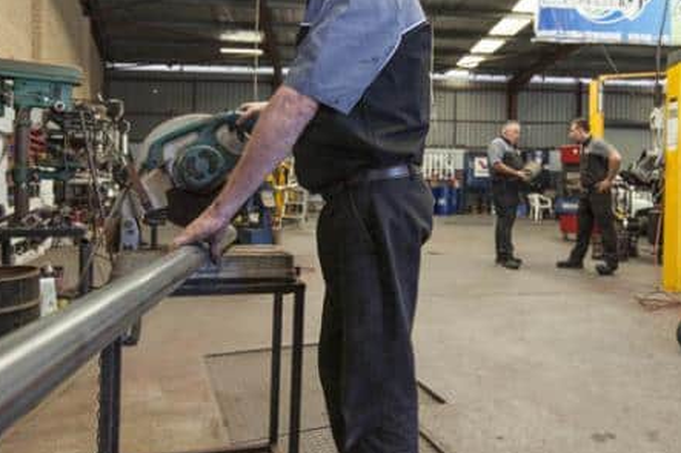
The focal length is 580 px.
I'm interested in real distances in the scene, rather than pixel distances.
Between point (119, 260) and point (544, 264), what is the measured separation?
5.80 m

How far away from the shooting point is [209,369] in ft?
9.80

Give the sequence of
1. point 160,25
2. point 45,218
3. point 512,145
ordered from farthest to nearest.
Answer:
point 160,25, point 512,145, point 45,218

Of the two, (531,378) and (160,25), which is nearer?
(531,378)

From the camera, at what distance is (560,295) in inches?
187

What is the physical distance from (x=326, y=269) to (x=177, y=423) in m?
1.31

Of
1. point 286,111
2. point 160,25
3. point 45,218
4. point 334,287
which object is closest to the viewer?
point 286,111

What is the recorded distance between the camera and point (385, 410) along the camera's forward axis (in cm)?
126

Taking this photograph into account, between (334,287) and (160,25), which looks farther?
(160,25)

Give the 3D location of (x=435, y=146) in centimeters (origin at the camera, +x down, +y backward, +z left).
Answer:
(-252, -1784, -300)

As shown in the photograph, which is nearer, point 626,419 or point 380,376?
point 380,376

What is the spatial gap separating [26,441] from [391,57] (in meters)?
1.95

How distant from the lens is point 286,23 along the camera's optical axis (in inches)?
515

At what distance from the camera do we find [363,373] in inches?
49.4

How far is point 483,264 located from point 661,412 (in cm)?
403

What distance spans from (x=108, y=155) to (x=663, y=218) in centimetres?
558

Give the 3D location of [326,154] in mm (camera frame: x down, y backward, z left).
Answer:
(-162, -1274, 29)

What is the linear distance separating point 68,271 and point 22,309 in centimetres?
301

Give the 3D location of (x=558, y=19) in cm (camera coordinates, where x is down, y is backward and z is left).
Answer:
(-215, -580, -227)

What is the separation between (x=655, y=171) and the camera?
23.2 ft

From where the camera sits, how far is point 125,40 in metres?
14.2

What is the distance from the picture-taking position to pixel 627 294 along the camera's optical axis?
485 centimetres

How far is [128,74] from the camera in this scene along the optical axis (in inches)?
645
